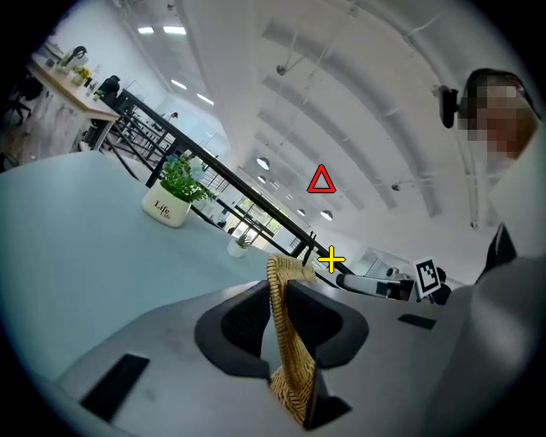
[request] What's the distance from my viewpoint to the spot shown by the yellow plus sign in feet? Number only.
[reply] 3.7
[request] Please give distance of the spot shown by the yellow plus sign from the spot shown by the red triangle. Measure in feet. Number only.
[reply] 14.7
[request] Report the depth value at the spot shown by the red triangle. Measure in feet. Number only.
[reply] 16.1
